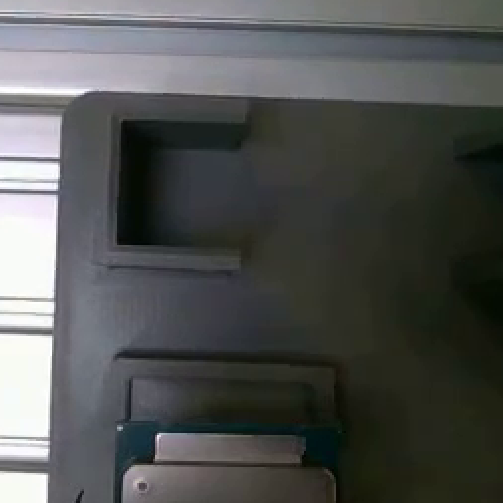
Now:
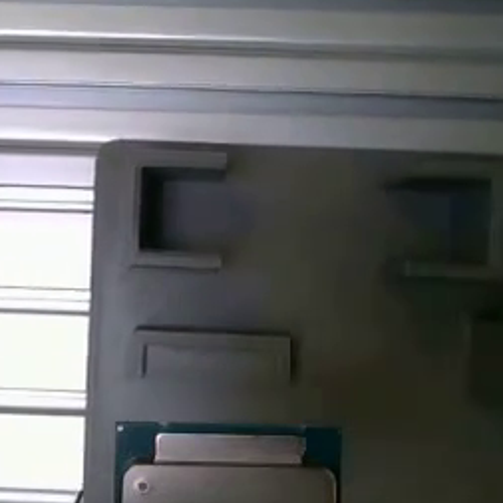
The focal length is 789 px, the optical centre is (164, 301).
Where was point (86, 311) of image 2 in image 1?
[50, 327]
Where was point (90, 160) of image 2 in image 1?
[56, 120]
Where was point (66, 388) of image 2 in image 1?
[21, 435]
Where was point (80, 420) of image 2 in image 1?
[43, 477]
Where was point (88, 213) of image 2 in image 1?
[53, 195]
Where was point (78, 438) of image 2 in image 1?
[40, 502]
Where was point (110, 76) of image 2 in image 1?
[84, 6]
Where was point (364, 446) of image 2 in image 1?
out of view
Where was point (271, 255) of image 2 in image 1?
[306, 252]
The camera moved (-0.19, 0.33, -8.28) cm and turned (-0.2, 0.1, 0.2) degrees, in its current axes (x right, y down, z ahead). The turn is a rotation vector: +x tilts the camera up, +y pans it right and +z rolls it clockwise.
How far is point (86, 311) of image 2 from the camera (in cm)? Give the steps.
In image 1: (50, 327)
Lens distortion: small
Without the rotation = (50, 327) rotated by (0.2, -0.1, -0.2) degrees = (49, 325)
Parallax in x = 49 - 86 = -37 px
Pixels from centre = 49 - 164 = -115 px
Depth = (focal length · move right - pixels from centre · move ahead) / parallax = (789 · (-0.19) - (-115) · (-8.28)) / (-37) = (-149.91 - 952.2) / (-37) = -1102.11 / (-37) = 29.8 cm
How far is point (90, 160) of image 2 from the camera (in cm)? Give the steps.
In image 1: (56, 120)
Lens distortion: small
Without the rotation = (56, 120) rotated by (0.2, -0.1, -0.2) degrees = (54, 117)
Parallax in y = 117 - 160 = -43 px
Pixels from centre = 117 - 301 = -184 px
Depth = (focal length · move down - pixels from centre · move ahead) / parallax = (789 · 0.33 - (-184) · (-8.28)) / (-43) = (260.37 - 1523.52) / (-43) = -1263.15 / (-43) = 29.4 cm
